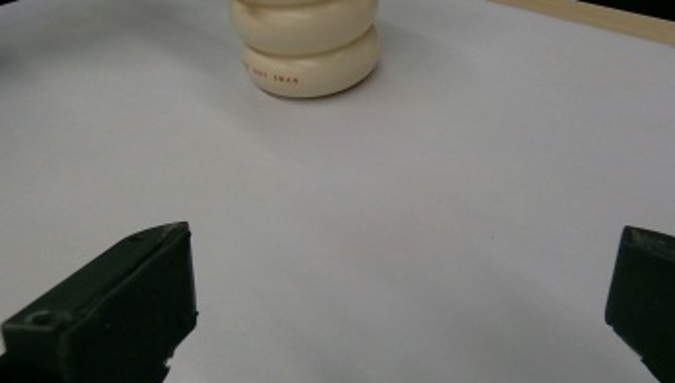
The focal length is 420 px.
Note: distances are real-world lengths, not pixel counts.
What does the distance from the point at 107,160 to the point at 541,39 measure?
1.093ft

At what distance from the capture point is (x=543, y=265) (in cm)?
18.8

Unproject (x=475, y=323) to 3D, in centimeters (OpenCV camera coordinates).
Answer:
(5.8, 5.5, 17.2)

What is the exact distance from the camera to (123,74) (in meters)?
0.361

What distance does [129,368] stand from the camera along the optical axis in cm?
6.8

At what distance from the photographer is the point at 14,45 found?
423 millimetres

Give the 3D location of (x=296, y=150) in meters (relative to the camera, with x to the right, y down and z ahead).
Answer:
(-0.025, -0.025, 0.266)

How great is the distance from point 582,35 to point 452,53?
108 millimetres

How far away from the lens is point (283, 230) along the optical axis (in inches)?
8.74

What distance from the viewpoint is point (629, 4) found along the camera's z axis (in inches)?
47.22

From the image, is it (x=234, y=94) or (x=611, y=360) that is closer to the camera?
(x=611, y=360)

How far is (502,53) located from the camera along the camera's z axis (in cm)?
32.6

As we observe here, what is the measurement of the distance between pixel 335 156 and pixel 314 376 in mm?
132

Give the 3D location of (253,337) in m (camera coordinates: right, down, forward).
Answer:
(-0.036, 0.063, 0.181)

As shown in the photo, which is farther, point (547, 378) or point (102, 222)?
point (102, 222)

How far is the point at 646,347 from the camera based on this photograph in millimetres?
73

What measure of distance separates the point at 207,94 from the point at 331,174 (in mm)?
138

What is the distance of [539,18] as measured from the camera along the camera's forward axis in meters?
0.362

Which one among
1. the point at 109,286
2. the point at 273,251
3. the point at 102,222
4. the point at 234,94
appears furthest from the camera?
the point at 234,94

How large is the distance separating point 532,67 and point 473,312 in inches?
8.34

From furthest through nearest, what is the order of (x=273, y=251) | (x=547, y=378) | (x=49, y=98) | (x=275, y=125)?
1. (x=49, y=98)
2. (x=275, y=125)
3. (x=273, y=251)
4. (x=547, y=378)

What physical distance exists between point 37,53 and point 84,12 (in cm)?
8.9

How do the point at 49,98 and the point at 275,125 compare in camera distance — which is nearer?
the point at 275,125
